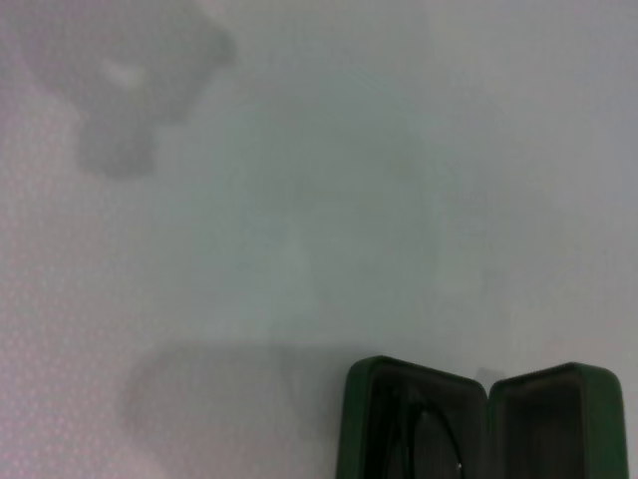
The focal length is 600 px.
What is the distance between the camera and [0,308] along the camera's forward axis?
0.172 m

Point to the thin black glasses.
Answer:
(424, 432)

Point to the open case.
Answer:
[523, 424]
